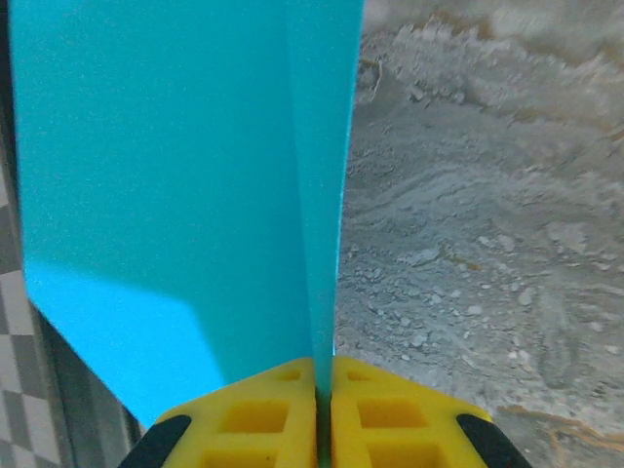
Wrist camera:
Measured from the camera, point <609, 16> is 9.6 centimeters away.
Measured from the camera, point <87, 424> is 23.0 centimeters away.
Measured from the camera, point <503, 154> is 11.3 centimeters away.
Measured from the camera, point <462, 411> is 6.4 centimeters away.
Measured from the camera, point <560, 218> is 10.7 centimeters away.
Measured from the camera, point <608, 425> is 10.6 centimeters away.
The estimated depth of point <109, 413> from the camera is 24.1 centimeters.
